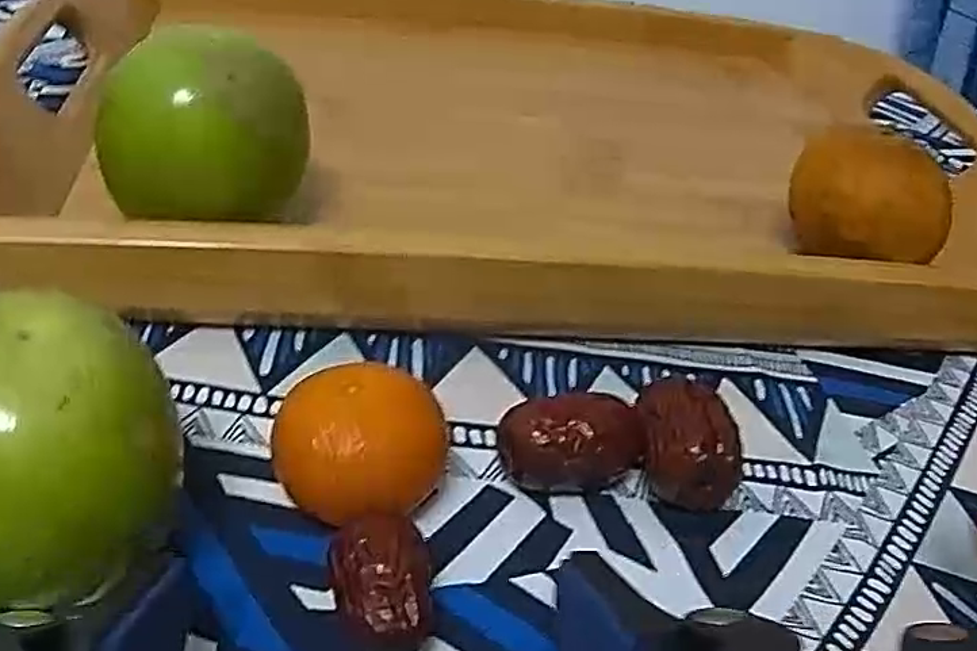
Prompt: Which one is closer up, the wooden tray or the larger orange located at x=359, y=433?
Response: the larger orange

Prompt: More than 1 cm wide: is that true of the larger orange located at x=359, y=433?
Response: yes

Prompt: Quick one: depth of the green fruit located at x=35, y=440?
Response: 15.4 cm

